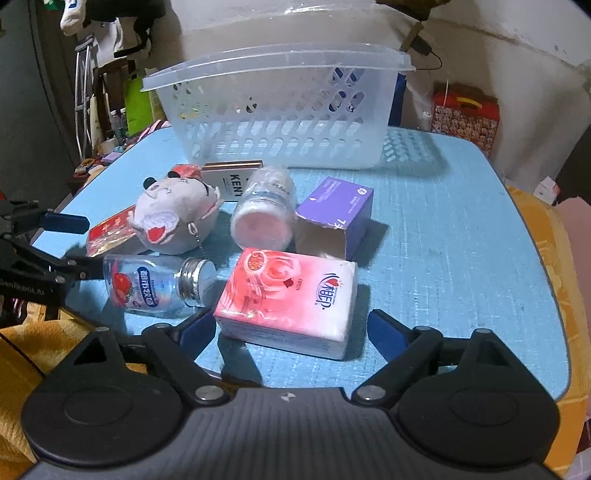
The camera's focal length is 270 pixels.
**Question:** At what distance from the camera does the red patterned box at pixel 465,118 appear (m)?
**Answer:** 0.753 m

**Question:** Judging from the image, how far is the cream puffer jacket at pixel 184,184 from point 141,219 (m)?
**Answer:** Cream puffer jacket not visible

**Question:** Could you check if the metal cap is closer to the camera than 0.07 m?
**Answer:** No

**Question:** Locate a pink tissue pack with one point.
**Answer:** 288,295

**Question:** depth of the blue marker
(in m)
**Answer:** Can't see any blue marker

